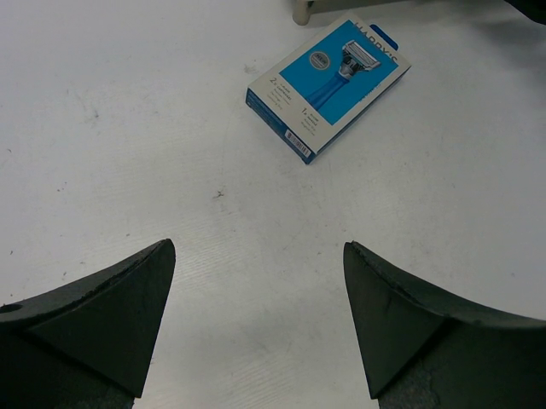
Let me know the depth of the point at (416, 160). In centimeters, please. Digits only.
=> 43.5
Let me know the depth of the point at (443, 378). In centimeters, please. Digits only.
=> 6.6
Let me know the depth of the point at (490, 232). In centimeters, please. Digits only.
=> 42.7
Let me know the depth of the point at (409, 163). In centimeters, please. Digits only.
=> 43.2
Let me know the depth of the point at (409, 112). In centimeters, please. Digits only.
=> 45.2
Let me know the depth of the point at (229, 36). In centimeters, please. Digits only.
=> 43.6
